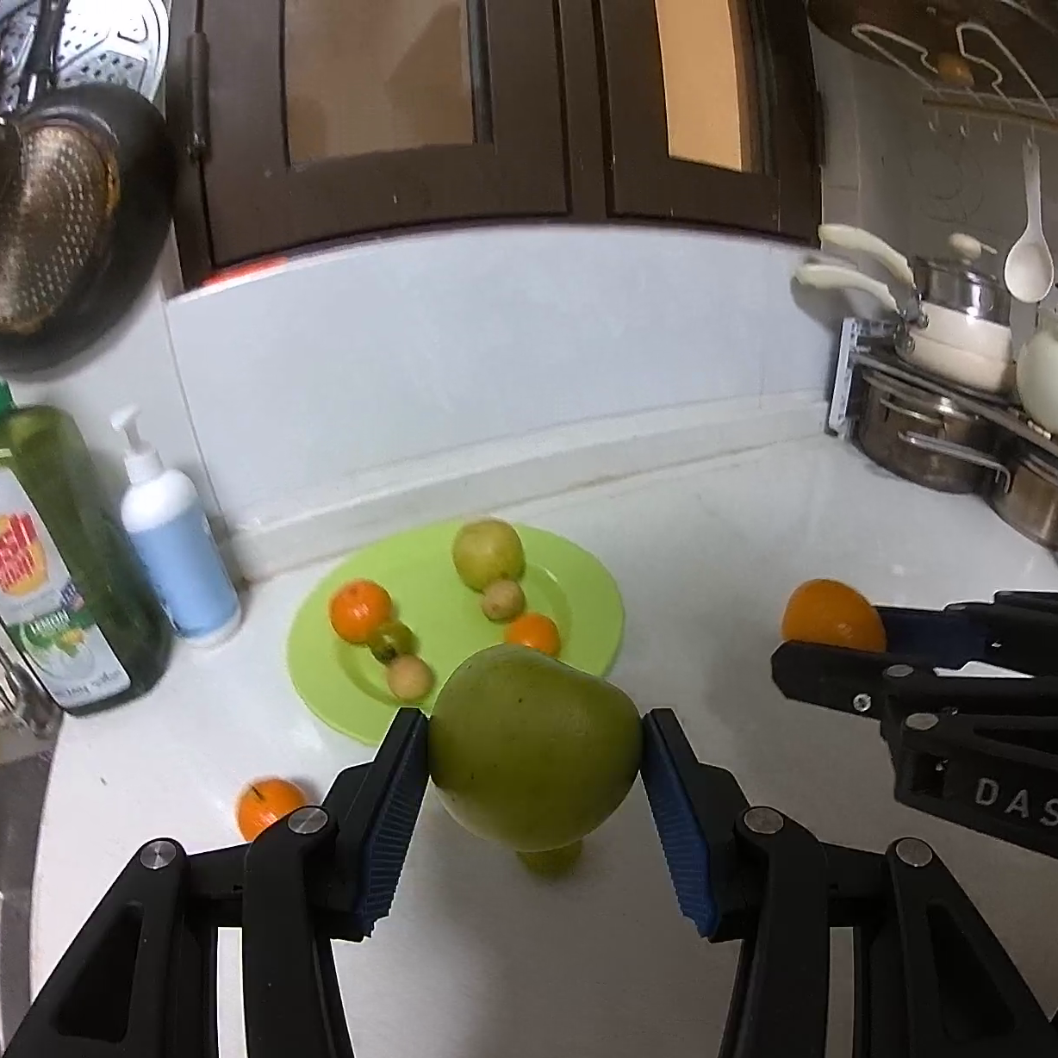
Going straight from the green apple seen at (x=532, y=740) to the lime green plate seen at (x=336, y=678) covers 240mm.
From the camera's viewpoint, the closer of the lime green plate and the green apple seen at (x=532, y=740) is the green apple.
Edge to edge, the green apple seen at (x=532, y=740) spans 44mm.
